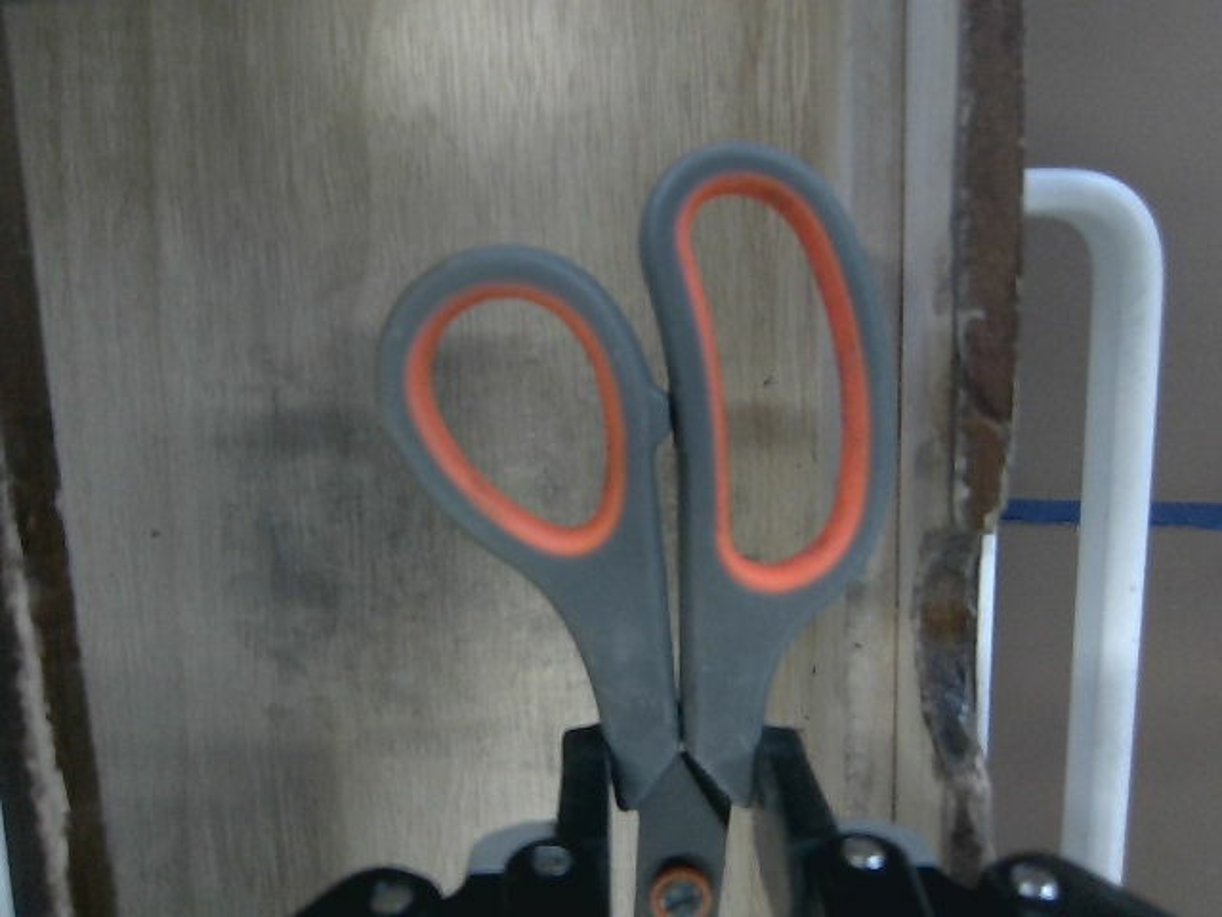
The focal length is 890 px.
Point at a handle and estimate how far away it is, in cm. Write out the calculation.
Pixel: (745, 610)
Opposite edges: (681, 477), (892, 458)
Size in the image = √((892 − 681)² + (477 − 458)²) = 212 px
Actual size ≈ 3.5 cm
Distance = focal length × actual size / size in the image = 890 × 3.5 / 212 = 14.7 cm
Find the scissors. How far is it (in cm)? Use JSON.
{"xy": [684, 744], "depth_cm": 14.6}
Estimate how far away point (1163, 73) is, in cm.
29.5
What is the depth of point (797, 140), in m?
0.198
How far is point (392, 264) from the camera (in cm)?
20.7
